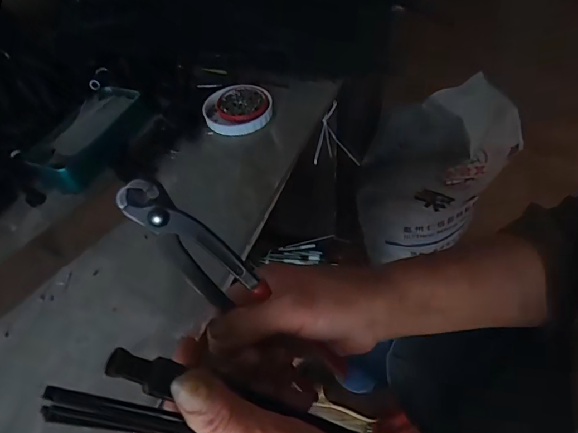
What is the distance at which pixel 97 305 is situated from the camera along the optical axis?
0.37 m

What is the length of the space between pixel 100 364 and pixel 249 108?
33.5 cm

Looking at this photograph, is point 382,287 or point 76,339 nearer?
point 382,287

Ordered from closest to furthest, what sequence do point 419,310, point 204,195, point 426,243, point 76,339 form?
point 419,310, point 76,339, point 204,195, point 426,243

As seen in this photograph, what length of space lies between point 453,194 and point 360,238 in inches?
14.16

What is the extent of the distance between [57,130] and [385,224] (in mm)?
804

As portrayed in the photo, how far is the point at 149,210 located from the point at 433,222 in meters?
0.94

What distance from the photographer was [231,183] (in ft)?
1.45

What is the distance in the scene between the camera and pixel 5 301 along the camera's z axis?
1.221ft

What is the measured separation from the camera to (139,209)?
0.24m

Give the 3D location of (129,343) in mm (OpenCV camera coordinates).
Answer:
(-135, 108, 345)

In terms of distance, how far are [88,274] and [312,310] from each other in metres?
0.25

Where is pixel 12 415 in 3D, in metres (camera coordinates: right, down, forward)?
(-0.209, 0.151, 0.313)

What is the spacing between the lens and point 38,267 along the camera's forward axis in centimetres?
38.9

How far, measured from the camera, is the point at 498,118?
828mm

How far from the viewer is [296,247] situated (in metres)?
1.24

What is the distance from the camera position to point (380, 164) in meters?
1.09

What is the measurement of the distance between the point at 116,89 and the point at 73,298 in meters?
0.30

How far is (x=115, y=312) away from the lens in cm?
36.0

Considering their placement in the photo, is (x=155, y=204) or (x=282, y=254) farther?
(x=282, y=254)

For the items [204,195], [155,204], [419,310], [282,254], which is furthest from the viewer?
[282,254]

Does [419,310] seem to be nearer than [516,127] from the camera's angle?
Yes

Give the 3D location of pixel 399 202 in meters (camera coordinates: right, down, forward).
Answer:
(0.283, -0.038, 1.001)
